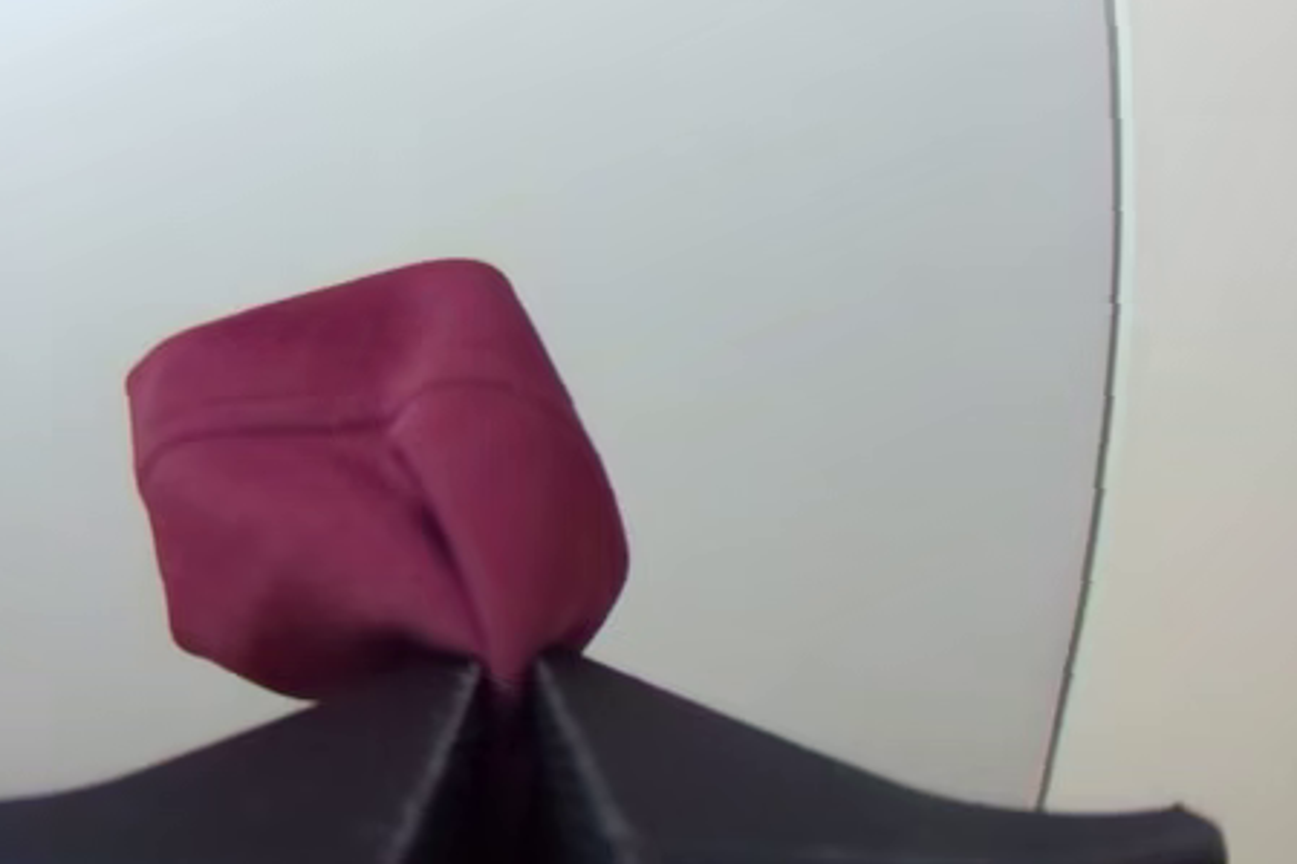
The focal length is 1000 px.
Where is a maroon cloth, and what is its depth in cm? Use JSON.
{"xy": [385, 515], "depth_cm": 10.8}
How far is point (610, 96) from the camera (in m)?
0.655
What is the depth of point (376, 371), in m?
0.116
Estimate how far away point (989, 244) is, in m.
0.700
